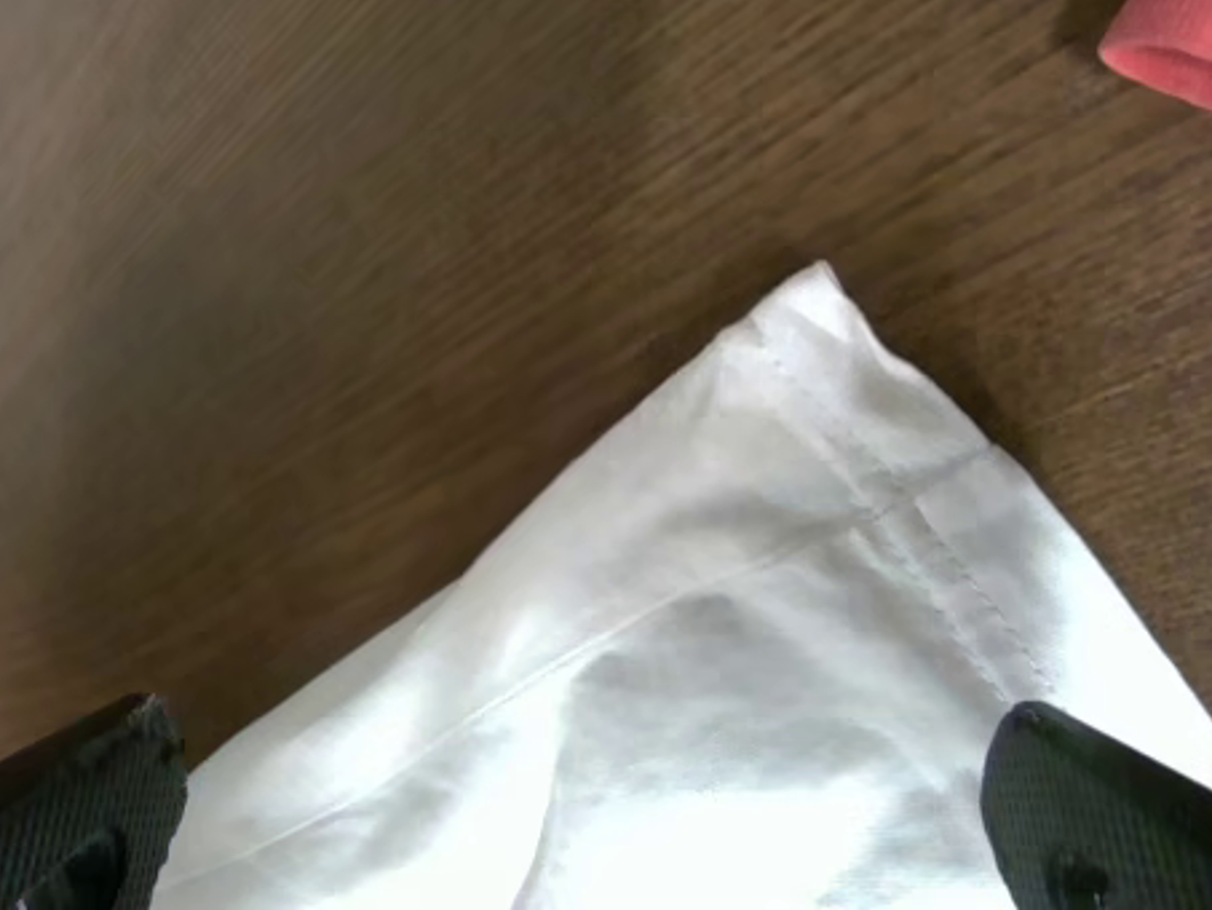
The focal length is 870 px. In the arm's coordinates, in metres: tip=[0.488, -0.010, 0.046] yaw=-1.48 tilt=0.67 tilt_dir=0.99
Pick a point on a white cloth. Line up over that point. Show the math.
White cloth: pixel (672, 718)
Where the gripper would land: (753, 635)
Offset right in the picture ≈ -0.015 m
Offset up in the picture ≈ -0.017 m
Picture right, in the arm's axes = (cos(yaw), sin(yaw)) = (cos(-1.48), sin(-1.48)) = (0.091, -0.996)
Picture up, in the arm's axes = (-sin(yaw), cos(yaw)) = (0.996, 0.091)
Move = offset right * picture right + offset up * picture up = -0.015 * (0.091, -0.996) + (-0.017) * (0.996, 0.091) = (-0.018, 0.013) m
Goal = tip + move = (0.488, -0.010) + (-0.018, 0.013) = (0.470, 0.003) m
Length of the move = sqrt((-0.018)^2 + 0.013^2) = 0.022 m
Lined up already (within 0.02 m)? 0.022 >= 0.02, so no
